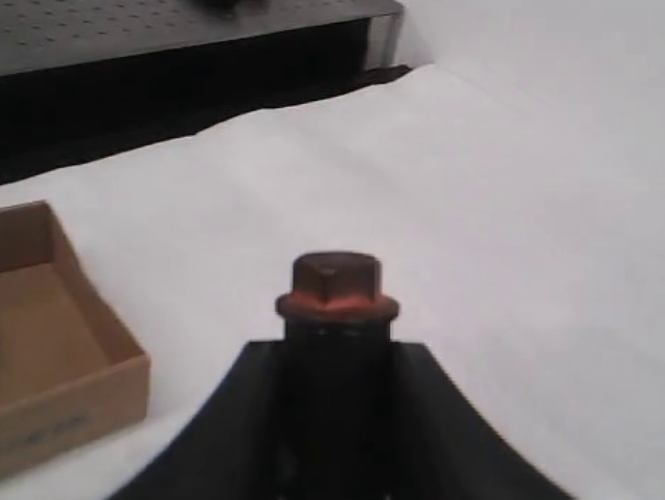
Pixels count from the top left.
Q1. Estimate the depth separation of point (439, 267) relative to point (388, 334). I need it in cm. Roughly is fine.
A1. 44 centimetres

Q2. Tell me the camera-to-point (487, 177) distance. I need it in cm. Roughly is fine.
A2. 66 centimetres

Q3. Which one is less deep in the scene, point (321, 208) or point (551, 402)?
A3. point (551, 402)

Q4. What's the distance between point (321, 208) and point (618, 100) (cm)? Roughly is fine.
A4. 31 centimetres

